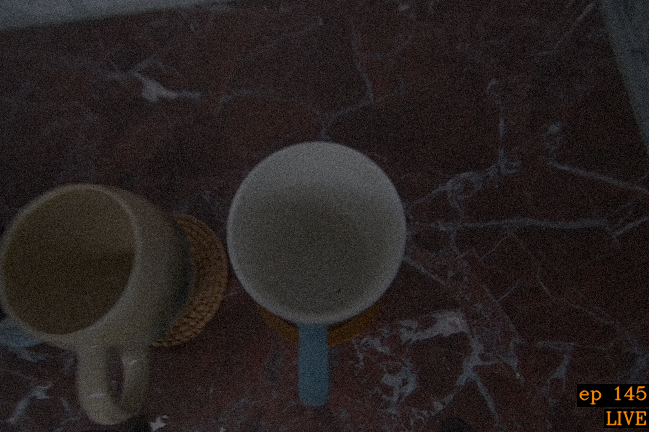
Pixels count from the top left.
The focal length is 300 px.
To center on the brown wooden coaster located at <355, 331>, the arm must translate right.
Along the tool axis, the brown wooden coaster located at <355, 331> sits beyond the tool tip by 11.7 centimeters.
